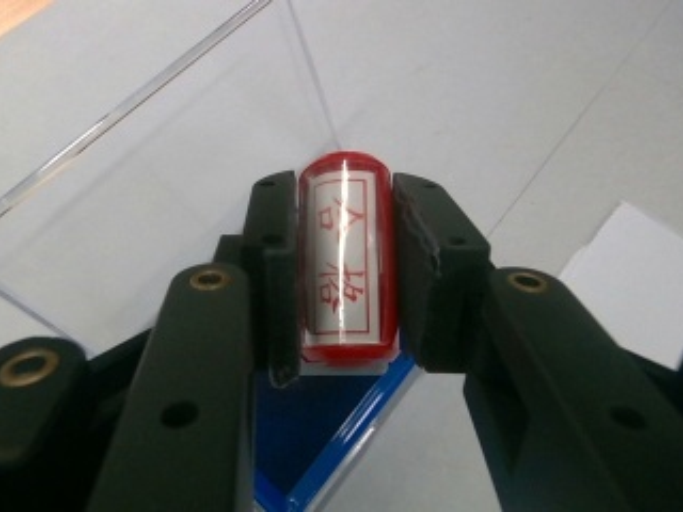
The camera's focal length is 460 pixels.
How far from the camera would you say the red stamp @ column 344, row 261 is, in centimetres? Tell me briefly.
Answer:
Approximately 10 cm.
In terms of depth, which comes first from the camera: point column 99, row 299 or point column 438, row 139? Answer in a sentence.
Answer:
Point column 99, row 299 is nearer.
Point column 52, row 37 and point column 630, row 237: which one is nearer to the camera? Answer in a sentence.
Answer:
The closer one is point column 630, row 237.
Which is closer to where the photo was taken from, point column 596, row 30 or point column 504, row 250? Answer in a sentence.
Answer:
Point column 504, row 250 is closest.
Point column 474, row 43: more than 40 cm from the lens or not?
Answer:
No.
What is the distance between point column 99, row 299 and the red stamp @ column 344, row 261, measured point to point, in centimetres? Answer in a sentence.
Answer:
I'd say 15 cm.
